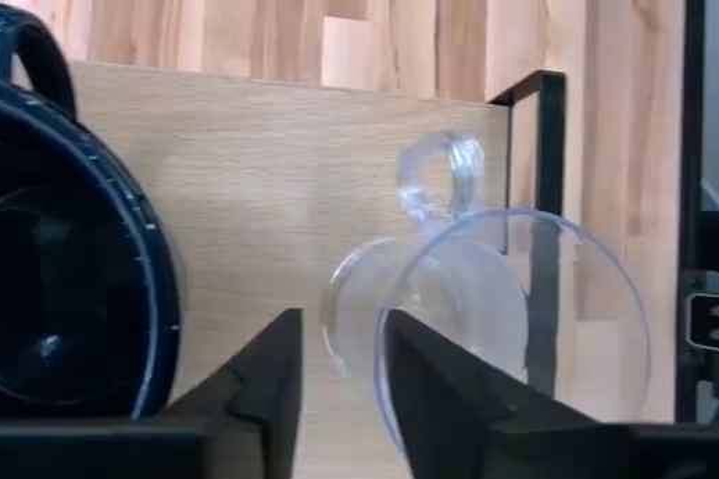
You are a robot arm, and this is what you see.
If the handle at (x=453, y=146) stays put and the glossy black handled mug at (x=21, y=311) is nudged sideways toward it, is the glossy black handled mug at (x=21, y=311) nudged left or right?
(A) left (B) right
B
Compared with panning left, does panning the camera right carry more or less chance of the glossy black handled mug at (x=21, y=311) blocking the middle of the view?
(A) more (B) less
B
